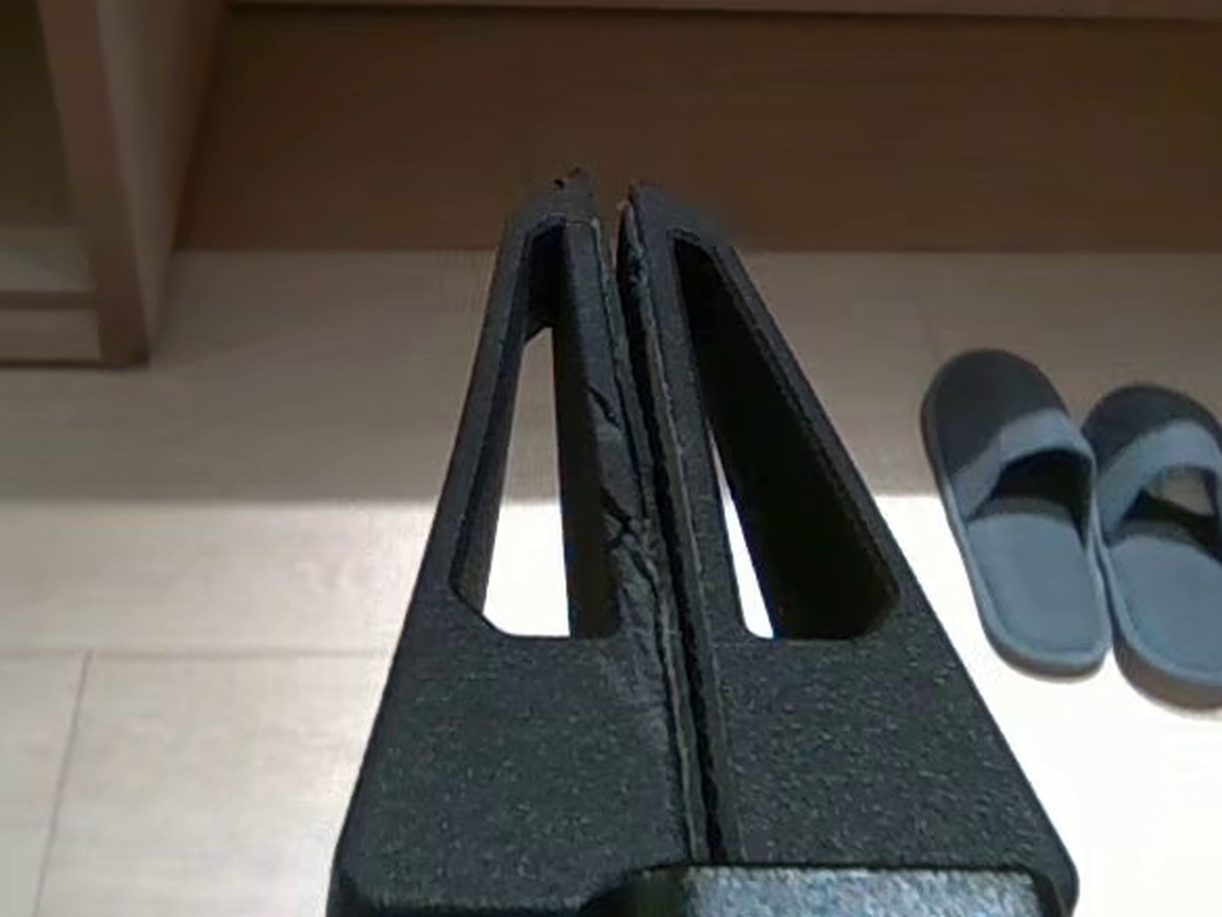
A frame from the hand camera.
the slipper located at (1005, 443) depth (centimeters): 92.6
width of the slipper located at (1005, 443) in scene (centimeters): 9.8
